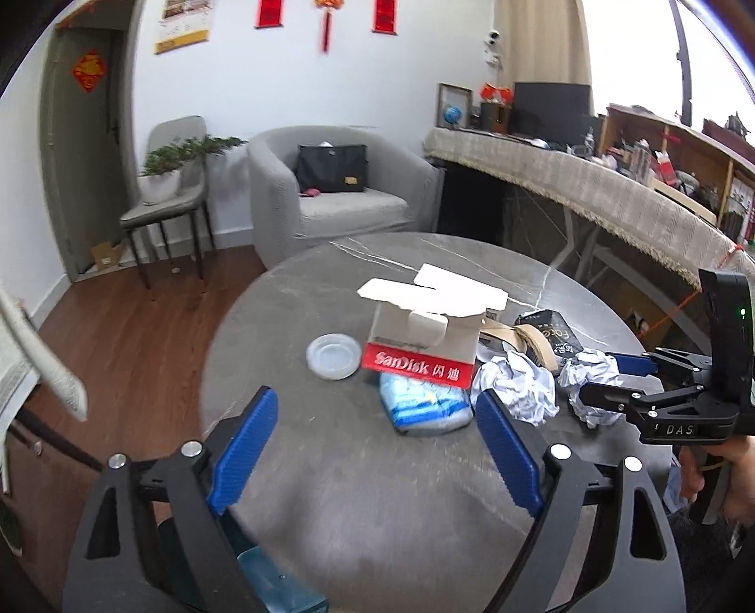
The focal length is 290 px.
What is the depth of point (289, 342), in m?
0.239
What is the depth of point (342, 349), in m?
0.228
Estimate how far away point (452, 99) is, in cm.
137.2
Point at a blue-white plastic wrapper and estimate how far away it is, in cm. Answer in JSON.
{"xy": [418, 407], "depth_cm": 17.4}
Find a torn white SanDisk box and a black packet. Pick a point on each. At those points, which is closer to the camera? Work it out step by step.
Torn white SanDisk box: at (425, 330), depth ≈ 19.8 cm
Black packet: at (565, 343), depth ≈ 21.9 cm
Comparison: 19.8 < 21.9
Answer: torn white SanDisk box
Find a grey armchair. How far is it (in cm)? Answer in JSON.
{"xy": [402, 194], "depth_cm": 118.4}
